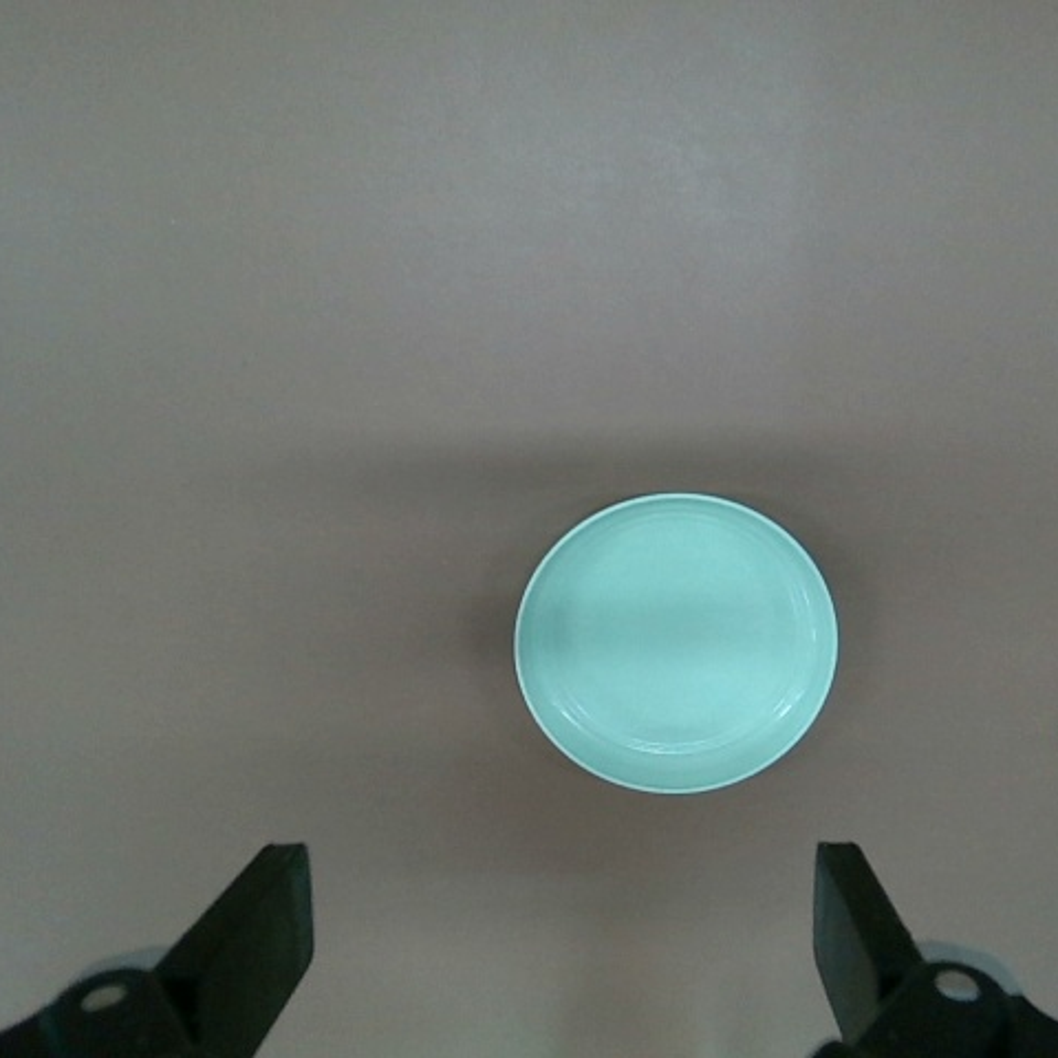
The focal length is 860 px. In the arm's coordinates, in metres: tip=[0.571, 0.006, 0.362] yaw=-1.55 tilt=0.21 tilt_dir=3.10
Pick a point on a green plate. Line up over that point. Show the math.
Green plate: pixel (679, 627)
Spot straight below the gripper: (609, 460)
Error right in the image ≈ 0.043 m
Error up in the image ≈ -0.107 m
Image right, in the arm's axes = (cos(yaw), sin(yaw)) = (cos(-1.55), sin(-1.55)) = (0.021, -1.000)
Image up, in the arm's axes = (-sin(yaw), cos(yaw)) = (1.000, 0.021)
Move = error right × image right + error up × image up = 0.043 × (0.021, -1.000) + (-0.107) × (1.000, 0.021) = (-0.106, -0.045) m
Goal = tip + move = (0.571, 0.006) + (-0.106, -0.045) = (0.465, -0.039) m
Distance to move = √((-0.106)² + (-0.045)²) = 0.115 m
Lined up before moving (within 0.02 m)? 0.115 ≥ 0.02, so no
